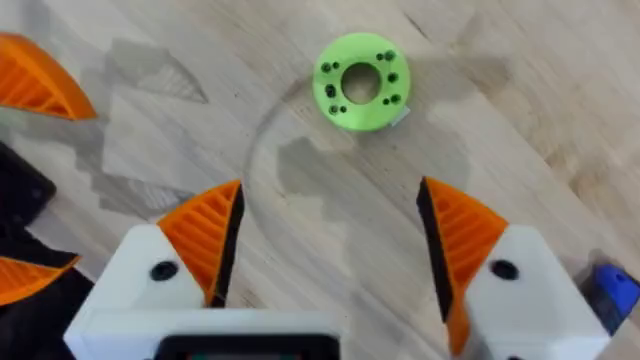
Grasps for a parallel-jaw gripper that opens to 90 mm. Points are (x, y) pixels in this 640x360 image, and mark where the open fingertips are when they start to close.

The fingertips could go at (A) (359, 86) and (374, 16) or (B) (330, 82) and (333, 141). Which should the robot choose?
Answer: A

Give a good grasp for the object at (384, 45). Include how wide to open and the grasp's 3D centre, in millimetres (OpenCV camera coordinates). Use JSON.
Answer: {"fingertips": [[320, 117], [412, 95]], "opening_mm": 90, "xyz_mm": [40, -66, 355]}

